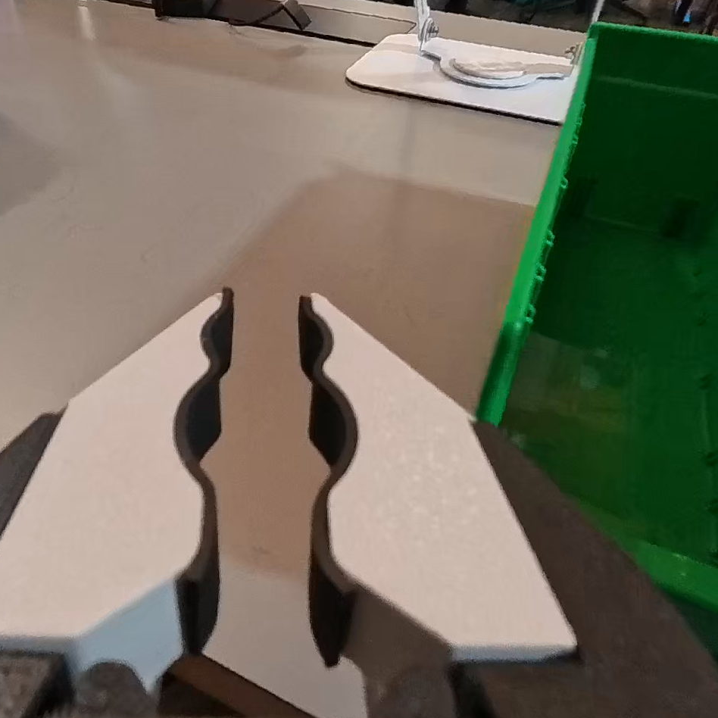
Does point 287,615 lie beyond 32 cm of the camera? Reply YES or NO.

NO

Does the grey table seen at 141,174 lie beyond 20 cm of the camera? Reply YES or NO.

YES

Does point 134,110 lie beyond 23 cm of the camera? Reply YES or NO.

YES

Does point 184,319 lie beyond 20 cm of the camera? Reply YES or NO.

NO

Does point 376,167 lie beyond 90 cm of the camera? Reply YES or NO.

NO

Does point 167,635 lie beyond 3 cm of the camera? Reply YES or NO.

YES

